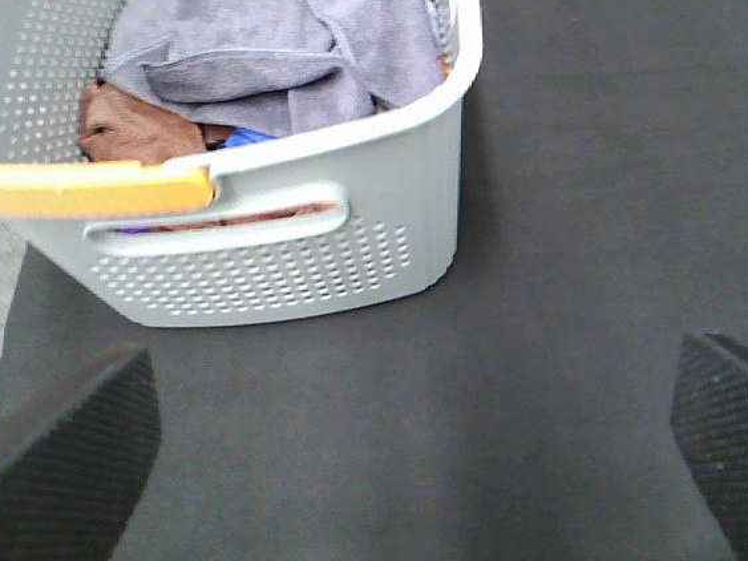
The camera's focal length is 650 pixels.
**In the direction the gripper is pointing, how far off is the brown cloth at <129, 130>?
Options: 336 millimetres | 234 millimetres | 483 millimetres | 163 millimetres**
336 millimetres

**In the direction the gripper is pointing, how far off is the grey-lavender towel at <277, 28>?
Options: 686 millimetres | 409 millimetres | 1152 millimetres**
409 millimetres

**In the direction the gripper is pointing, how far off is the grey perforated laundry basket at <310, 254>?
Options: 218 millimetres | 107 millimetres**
218 millimetres

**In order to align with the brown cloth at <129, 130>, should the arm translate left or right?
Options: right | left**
left

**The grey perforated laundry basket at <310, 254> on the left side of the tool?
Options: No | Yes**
Yes

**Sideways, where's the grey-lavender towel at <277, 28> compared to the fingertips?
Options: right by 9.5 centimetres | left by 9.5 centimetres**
left by 9.5 centimetres

